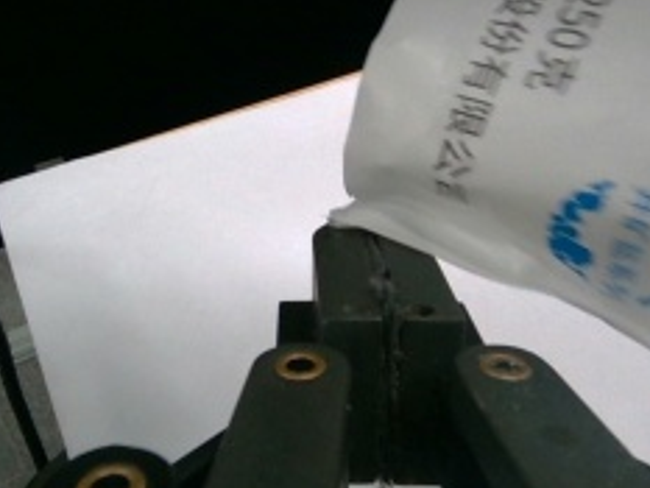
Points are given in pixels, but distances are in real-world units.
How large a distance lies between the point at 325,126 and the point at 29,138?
69.5cm

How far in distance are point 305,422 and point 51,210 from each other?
1.079 ft

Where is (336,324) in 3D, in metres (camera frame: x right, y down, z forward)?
(0.001, 0.011, 0.082)

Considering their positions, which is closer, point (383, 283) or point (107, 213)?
point (383, 283)

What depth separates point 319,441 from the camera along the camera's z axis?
0.061 metres

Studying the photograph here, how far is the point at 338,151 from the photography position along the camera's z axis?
38.7cm

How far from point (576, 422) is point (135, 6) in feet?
3.146

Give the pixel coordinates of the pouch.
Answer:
(629,151)

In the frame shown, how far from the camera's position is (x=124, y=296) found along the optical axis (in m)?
0.289

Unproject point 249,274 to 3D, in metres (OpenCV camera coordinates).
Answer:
(-0.037, 0.015, 0.298)

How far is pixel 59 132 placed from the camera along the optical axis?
948 mm

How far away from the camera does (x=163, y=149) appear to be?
1.316ft

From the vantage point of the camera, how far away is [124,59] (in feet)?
3.049

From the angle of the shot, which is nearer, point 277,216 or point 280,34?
point 277,216

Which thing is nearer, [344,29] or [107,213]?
[107,213]

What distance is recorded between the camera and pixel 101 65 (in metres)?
0.918

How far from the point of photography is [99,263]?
1.017 feet

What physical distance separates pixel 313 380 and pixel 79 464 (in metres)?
0.026
